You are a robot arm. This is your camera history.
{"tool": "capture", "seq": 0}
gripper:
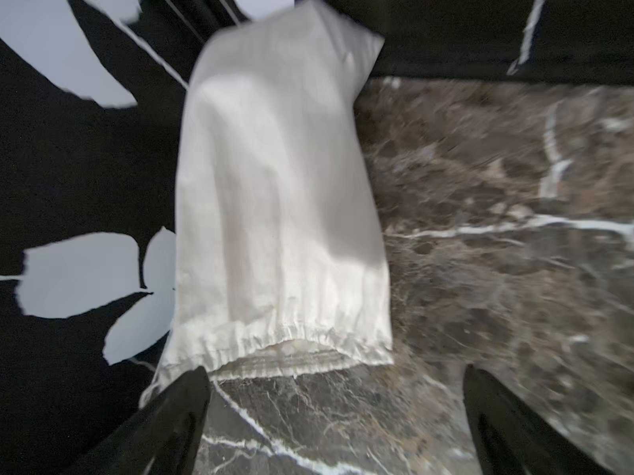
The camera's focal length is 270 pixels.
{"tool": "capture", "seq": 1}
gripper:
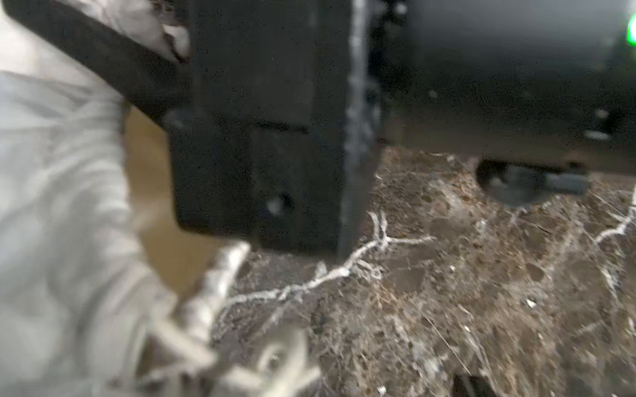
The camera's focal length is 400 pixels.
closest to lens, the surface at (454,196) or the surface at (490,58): surface at (490,58)
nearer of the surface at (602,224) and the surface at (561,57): surface at (561,57)
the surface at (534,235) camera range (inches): 14.4
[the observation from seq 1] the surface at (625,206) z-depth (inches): 16.4
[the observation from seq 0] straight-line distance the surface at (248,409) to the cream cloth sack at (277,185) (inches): 7.2
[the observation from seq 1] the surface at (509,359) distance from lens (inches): 11.6
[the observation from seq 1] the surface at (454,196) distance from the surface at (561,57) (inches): 12.8
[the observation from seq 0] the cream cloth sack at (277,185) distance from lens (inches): 7.9
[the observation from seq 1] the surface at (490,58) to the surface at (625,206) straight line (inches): 18.5
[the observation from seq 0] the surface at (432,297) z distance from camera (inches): 7.8
